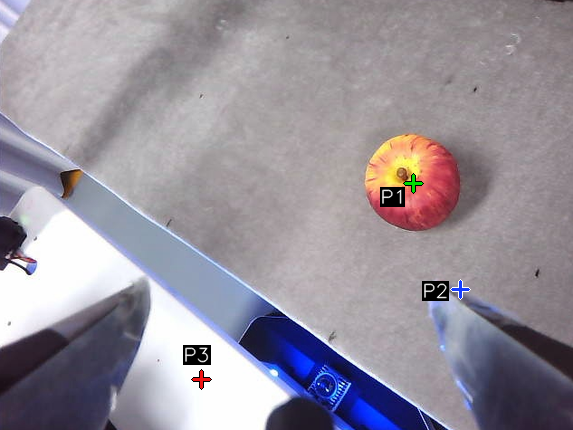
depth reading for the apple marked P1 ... 11.5 inches
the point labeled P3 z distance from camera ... 14.7 inches
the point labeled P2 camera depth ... 12.4 inches
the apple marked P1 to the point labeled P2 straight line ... 3.7 inches
